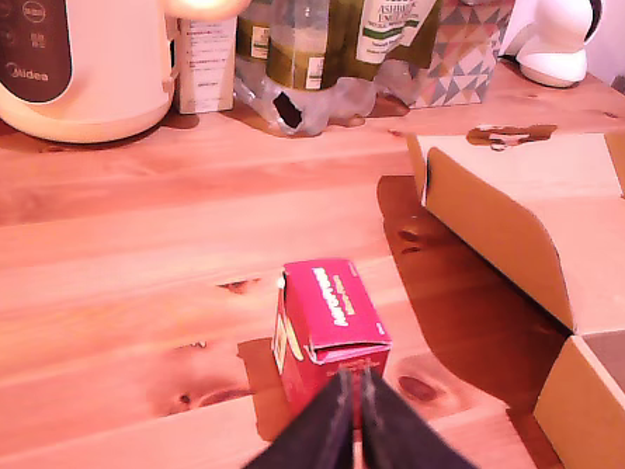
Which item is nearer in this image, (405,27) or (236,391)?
(236,391)

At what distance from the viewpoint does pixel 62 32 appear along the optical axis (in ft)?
1.473

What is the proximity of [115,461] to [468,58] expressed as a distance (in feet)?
1.645

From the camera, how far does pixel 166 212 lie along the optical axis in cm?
47.8

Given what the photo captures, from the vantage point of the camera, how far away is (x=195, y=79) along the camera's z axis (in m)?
0.568

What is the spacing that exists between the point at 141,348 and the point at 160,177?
18.2 cm

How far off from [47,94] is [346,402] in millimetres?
440

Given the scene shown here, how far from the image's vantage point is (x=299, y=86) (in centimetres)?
55.3

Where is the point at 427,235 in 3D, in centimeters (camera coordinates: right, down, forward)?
(9.0, 0.1, 49.2)

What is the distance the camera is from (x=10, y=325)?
37.4cm

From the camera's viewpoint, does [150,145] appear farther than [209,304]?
Yes

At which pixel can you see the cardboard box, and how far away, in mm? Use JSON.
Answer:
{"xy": [509, 238], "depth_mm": 368}

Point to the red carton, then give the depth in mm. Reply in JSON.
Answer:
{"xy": [329, 326], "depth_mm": 300}

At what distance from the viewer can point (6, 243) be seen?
430 mm

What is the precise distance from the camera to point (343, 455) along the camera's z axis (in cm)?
9.9

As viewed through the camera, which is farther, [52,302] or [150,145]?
[150,145]

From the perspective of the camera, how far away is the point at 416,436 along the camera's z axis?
0.096 metres

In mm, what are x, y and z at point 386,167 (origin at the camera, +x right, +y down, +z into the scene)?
(67, -60, 567)

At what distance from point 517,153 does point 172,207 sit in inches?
11.40
